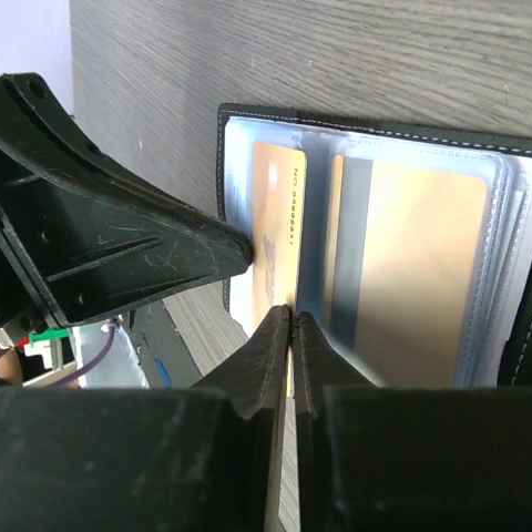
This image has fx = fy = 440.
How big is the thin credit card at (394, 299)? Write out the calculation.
True size ≈ 6.2 cm
Edge pixels: (384, 380), (412, 166)
Apparent size = √((412 − 384)² + (380 − 166)²) = 216 px
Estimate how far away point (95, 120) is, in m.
0.474
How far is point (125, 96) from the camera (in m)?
0.359
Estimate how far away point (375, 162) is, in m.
0.119
